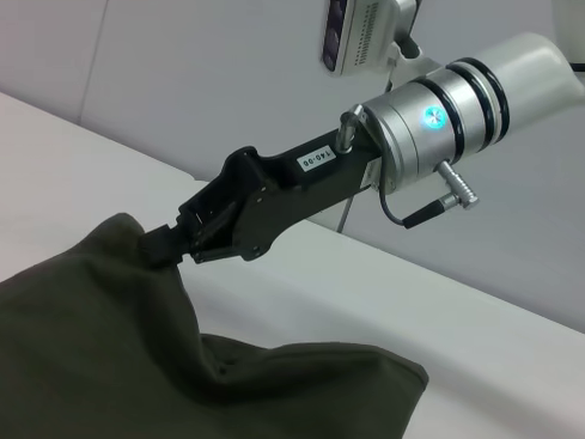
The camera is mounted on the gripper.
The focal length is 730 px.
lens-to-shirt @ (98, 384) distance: 39.1 cm
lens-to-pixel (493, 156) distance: 76.2 cm
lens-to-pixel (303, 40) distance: 80.5 cm
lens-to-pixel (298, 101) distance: 82.1 cm
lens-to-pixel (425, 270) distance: 79.8 cm
